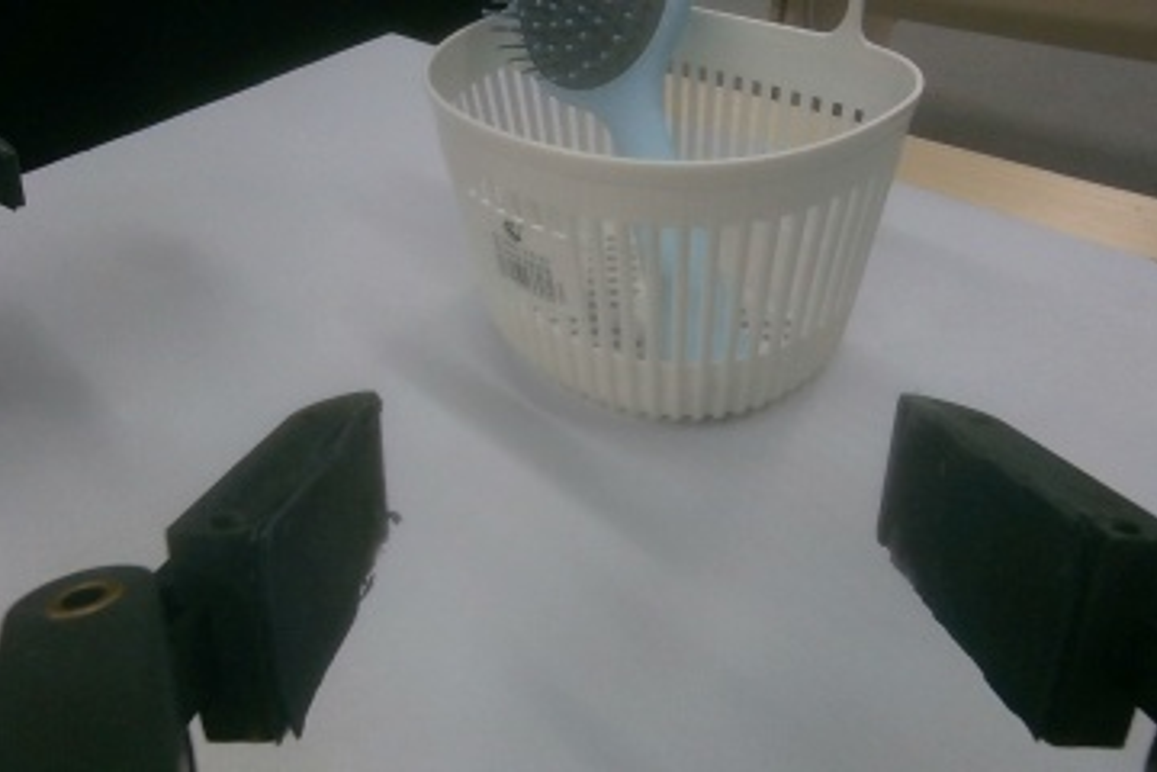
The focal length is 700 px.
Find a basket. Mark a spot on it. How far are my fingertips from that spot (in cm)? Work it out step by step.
Where the fingertips would meet: at (625, 439), depth ≈ 11.2 cm
Basket: at (670, 268), depth ≈ 19.6 cm
Forward = object depth - fingertip depth = 19.6 - 11.2 = 8.4 cm
Right of the fingertips ≈ 1.9 cm
Down from the fingertips ≈ -4.2 cm
Total distance = √(forward² + right² + down²) = √(8.4² + 1.9² + (-4.2)²) = 9.6 cm
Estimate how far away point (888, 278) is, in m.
0.298
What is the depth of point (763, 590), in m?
0.200
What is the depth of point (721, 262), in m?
0.192
